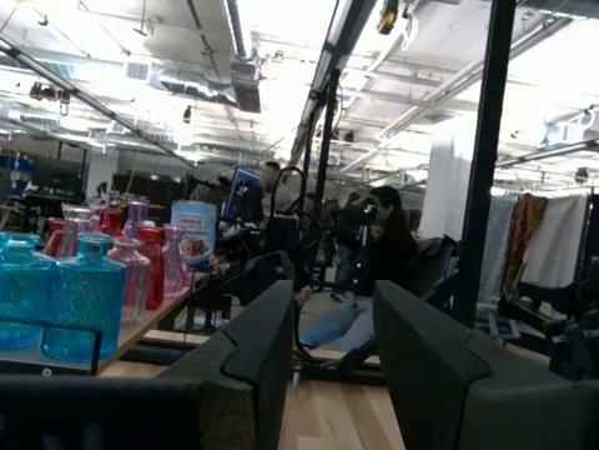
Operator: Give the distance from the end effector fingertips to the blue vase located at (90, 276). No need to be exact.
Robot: ~31 centimeters
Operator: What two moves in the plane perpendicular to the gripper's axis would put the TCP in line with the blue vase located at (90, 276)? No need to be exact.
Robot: 19 centimeters to the left; 10 centimeters down
